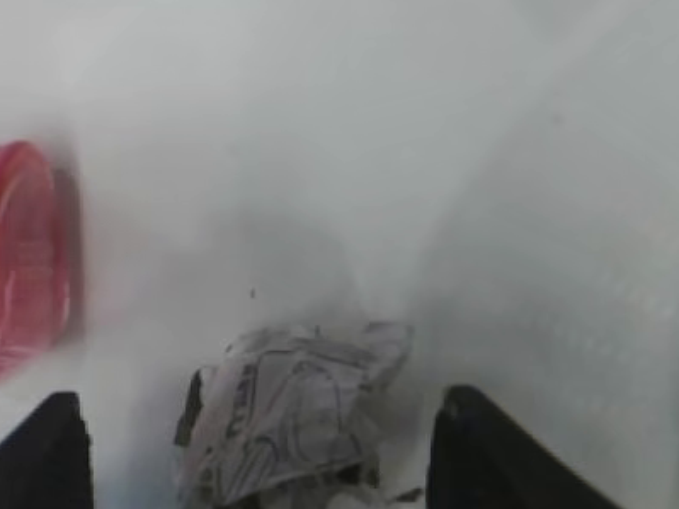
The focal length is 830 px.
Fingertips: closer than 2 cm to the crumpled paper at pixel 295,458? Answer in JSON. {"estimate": true}
